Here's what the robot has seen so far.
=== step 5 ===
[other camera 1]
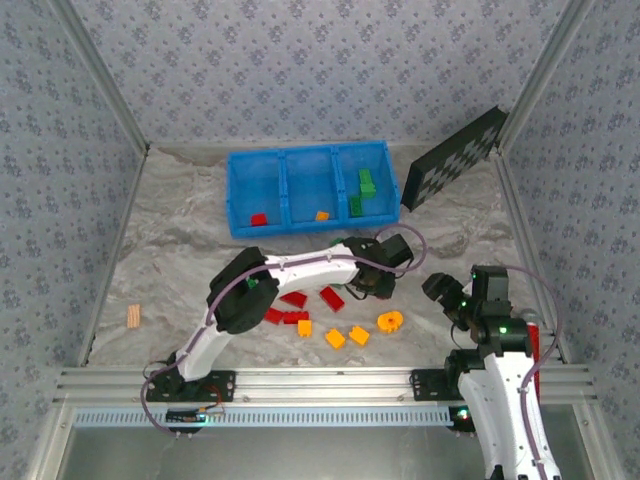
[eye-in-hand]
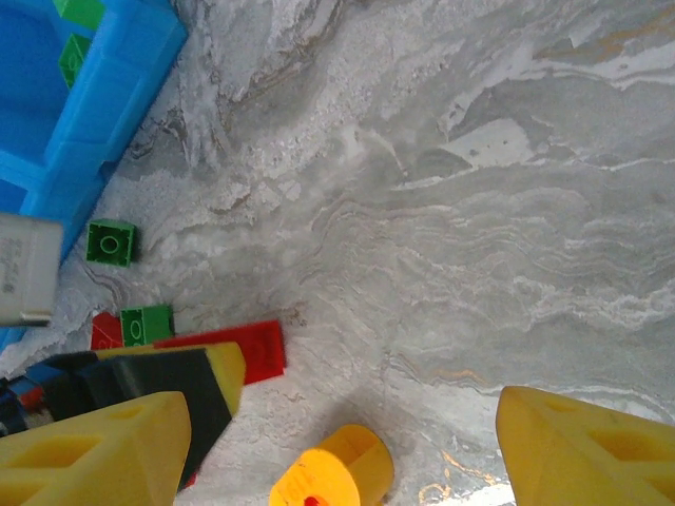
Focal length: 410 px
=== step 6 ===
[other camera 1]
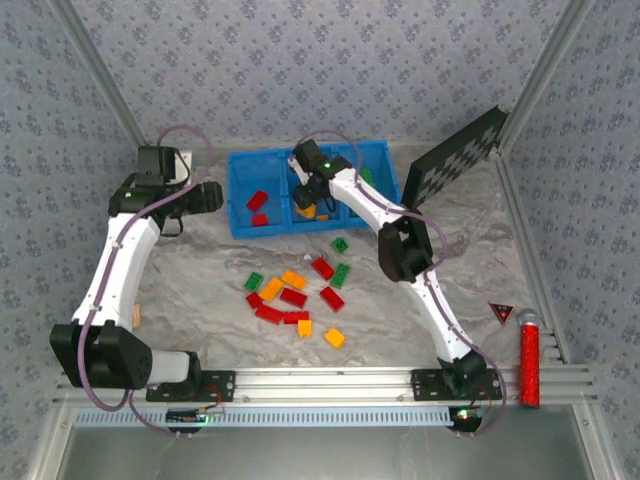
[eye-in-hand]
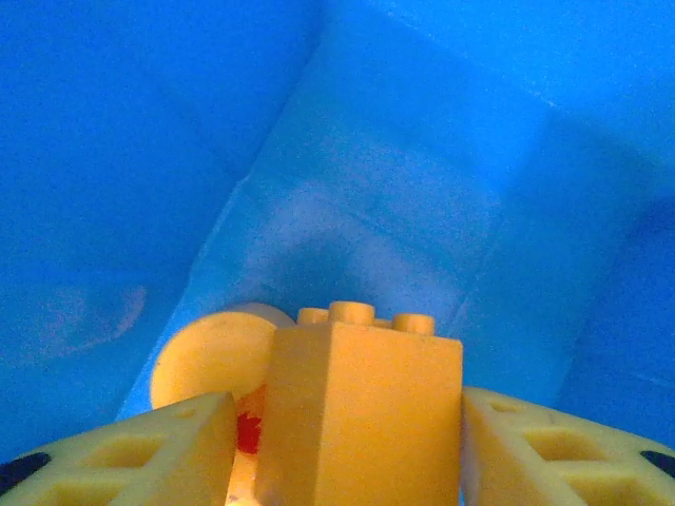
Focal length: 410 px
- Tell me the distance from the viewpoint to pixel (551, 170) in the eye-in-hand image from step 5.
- 15.8 cm.
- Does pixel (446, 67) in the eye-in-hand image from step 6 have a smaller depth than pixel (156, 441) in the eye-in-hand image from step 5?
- No.
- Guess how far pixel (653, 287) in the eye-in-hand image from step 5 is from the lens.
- 14.0 cm.
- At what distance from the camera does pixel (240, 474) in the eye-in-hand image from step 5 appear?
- 26.5 cm.
